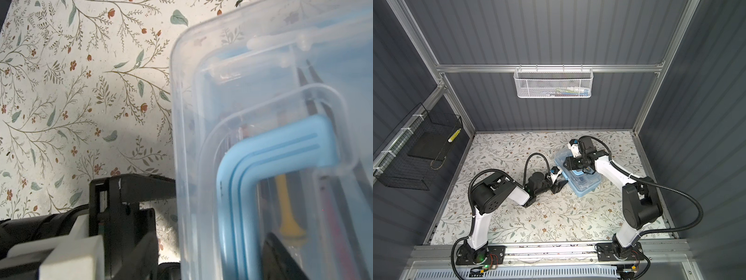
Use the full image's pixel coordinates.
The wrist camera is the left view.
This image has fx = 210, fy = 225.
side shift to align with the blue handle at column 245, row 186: 1.7 centimetres to the right
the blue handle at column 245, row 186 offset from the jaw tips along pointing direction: 1.3 centimetres
